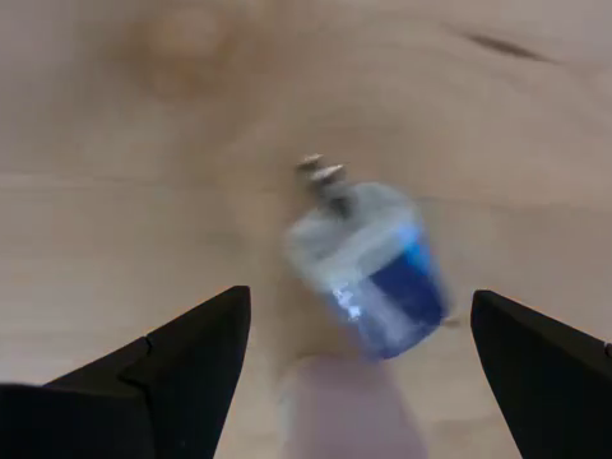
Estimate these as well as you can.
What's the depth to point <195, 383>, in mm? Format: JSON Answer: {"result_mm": 73}
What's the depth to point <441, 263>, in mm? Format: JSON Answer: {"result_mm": 135}
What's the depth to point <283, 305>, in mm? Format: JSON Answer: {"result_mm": 132}
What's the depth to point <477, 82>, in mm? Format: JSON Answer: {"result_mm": 110}
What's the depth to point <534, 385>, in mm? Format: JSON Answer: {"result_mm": 77}
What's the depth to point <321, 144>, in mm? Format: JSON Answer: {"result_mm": 111}
